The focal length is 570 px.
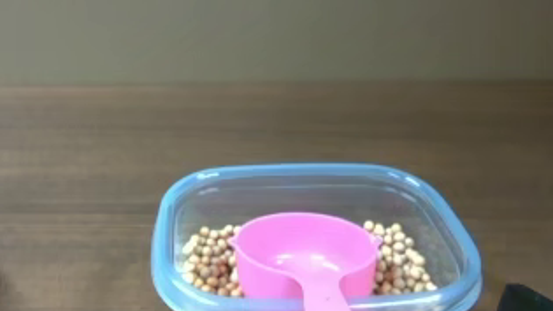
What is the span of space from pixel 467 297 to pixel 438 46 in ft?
1.403

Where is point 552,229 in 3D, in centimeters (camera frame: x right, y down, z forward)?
(19.7, 5.2, 43.9)

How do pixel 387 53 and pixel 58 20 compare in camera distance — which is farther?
pixel 387 53

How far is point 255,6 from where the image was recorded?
590 mm

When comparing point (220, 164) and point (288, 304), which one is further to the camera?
point (220, 164)

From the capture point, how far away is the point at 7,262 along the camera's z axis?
36.5 cm

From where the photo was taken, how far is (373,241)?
1.005 ft

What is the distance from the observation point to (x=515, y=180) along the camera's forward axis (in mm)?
492

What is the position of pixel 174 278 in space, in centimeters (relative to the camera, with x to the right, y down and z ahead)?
(-4.7, 5.6, 26.2)

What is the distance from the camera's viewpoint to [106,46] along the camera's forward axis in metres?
0.588

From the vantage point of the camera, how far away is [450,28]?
63.8 cm

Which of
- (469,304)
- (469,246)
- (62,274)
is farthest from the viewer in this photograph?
(62,274)

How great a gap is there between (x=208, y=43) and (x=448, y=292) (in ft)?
1.345

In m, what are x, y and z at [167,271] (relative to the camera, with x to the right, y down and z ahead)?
(-0.051, 0.053, 0.267)

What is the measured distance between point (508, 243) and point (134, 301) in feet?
0.849

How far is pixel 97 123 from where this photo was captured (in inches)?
20.88

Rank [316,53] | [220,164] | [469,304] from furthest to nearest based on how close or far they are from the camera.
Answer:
[316,53], [220,164], [469,304]

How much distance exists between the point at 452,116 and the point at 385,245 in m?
0.281

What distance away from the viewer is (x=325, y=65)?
63.8 centimetres

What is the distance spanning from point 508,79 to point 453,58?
0.241 ft

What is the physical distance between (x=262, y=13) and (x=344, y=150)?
18.2cm

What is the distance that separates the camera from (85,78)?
0.602 meters

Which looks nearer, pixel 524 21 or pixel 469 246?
pixel 469 246
